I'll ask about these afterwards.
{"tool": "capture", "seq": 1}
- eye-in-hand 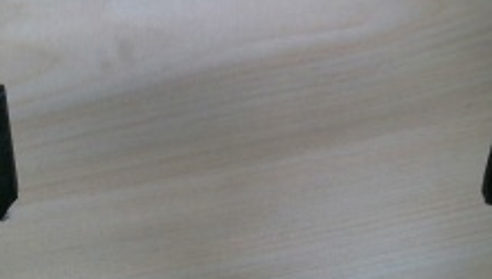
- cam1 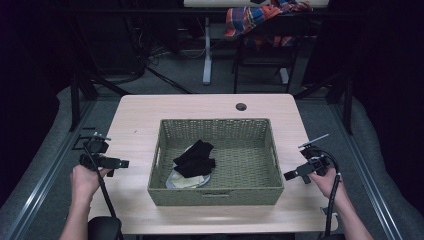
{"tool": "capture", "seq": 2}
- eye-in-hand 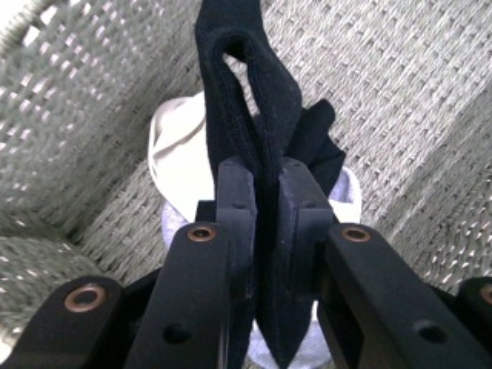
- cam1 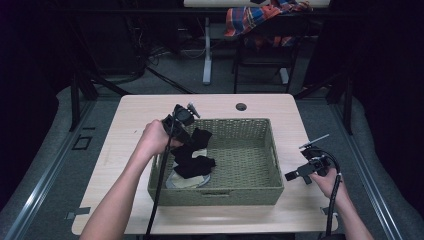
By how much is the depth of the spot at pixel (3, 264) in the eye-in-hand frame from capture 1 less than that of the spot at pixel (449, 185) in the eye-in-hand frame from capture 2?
4 inches
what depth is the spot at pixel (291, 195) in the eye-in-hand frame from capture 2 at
Roughly 4 inches
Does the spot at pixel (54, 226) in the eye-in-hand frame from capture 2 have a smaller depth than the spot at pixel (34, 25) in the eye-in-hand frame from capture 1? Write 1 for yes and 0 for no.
0
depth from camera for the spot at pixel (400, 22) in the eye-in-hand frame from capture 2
Roughly 10 inches
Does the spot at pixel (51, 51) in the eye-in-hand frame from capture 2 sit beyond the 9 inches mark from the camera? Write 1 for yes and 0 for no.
0
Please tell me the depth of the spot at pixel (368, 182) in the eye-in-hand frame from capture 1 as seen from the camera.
Roughly 7 inches
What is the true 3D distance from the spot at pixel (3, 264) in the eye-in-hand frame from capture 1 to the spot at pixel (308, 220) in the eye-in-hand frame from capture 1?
Roughly 4 inches
